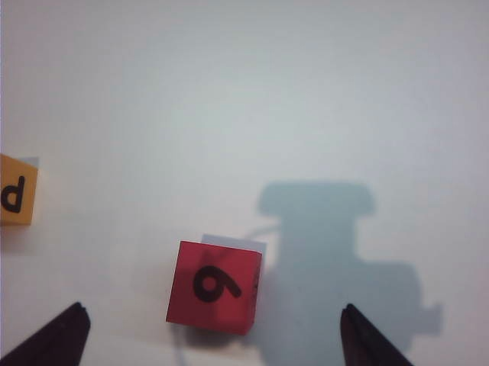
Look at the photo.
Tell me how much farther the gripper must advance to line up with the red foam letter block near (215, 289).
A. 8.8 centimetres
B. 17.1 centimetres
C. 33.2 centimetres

A. 8.8 centimetres

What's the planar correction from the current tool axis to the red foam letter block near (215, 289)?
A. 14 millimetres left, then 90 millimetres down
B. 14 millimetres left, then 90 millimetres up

A. 14 millimetres left, then 90 millimetres down

